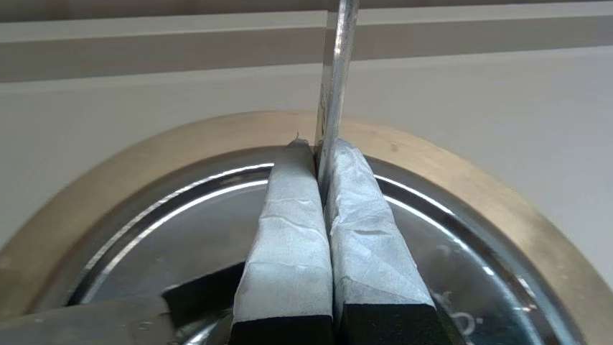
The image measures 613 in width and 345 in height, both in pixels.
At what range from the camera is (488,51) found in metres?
0.356

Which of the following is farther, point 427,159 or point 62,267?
point 427,159

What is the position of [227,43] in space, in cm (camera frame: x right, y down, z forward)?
(-5.0, -8.1, 29.5)

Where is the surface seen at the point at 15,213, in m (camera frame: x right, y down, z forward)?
(-0.146, 0.020, 0.224)

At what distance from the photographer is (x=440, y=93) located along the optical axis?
12.85 inches

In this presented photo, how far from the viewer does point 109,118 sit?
0.270 meters

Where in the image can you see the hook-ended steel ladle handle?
(344, 32)

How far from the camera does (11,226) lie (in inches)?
8.64

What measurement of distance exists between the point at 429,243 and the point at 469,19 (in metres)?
0.171

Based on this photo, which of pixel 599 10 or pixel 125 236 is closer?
pixel 125 236

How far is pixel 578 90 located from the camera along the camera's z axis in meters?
0.347

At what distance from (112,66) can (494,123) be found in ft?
0.818

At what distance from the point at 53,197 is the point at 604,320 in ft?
0.910

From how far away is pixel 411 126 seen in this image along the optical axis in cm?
30.6

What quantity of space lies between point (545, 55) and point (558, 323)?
0.219 metres

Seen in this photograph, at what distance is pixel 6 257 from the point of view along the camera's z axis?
20.1 centimetres

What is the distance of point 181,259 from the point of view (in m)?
0.219
